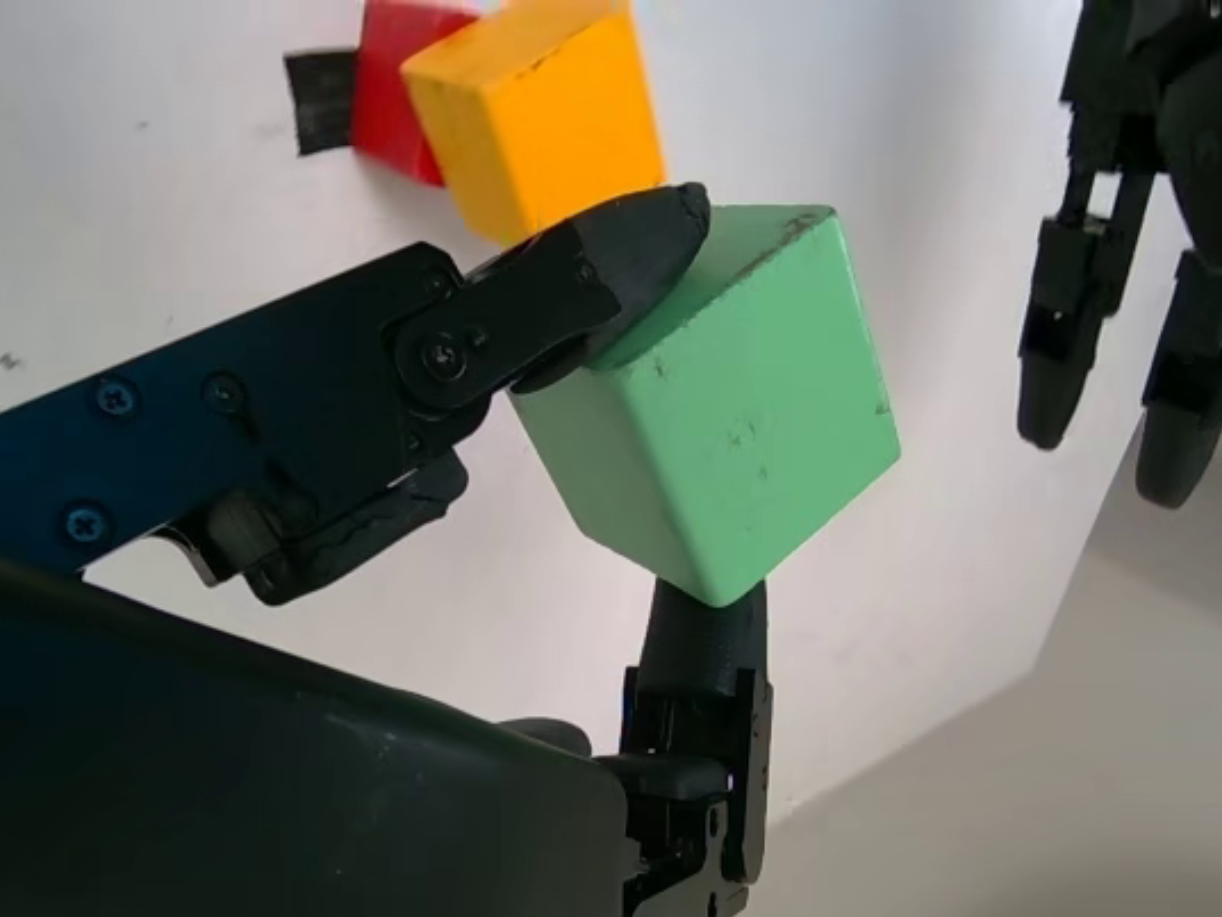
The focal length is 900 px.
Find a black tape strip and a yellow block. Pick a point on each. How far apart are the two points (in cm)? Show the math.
Black tape strip: at (321, 78), depth ≈ 28.6 cm
Yellow block: at (533, 108), depth ≈ 21.6 cm
Difference in the image plane ≈ 8.3 cm
Depth difference = 28.6 - 21.6 = 7.0 cm
Distance = √(difference in the image plane² + depth difference²) = √(8.3² + 7.0²) = 10.9 cm
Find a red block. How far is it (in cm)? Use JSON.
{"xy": [392, 142], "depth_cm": 27.4}
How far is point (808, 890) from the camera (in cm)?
80.1
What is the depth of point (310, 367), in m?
0.083
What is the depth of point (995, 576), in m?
0.760
